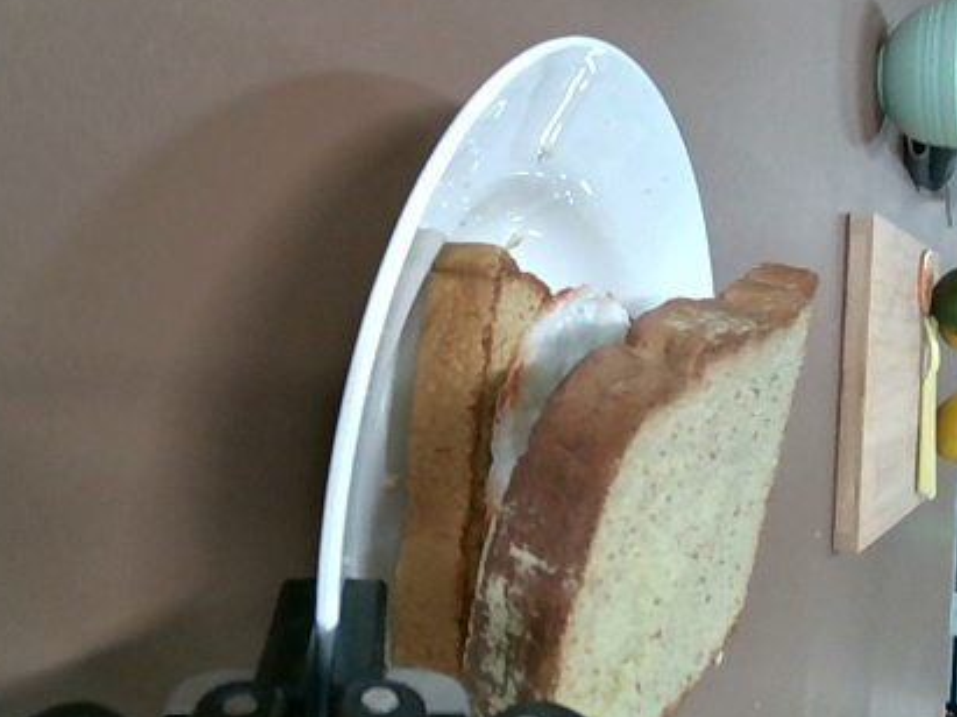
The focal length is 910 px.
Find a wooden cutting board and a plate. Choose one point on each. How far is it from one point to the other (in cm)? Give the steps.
Wooden cutting board: at (878, 497), depth ≈ 66.8 cm
Plate: at (557, 166), depth ≈ 22.4 cm
Gap across the image ≈ 37.3 cm
Depth gap = 66.8 - 22.4 = 44.4 cm
Distance = sqrt(gap across the image^2 + depth gap^2) = sqrt(37.3^2 + 44.4^2) = 58.0 cm
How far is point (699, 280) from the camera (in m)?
0.27
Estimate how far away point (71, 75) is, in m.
0.15
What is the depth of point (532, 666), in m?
0.15
